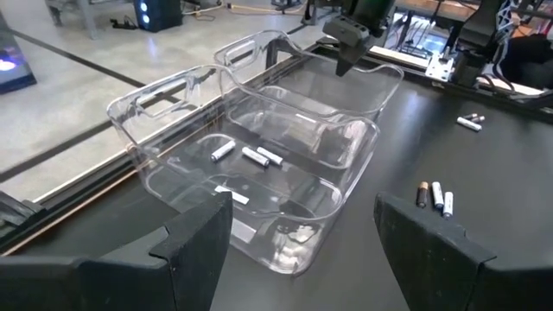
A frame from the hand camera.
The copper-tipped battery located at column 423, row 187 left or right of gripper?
right

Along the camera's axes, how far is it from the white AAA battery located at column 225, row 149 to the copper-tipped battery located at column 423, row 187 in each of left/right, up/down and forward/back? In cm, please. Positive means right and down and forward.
27.5, 5.2, -2.0

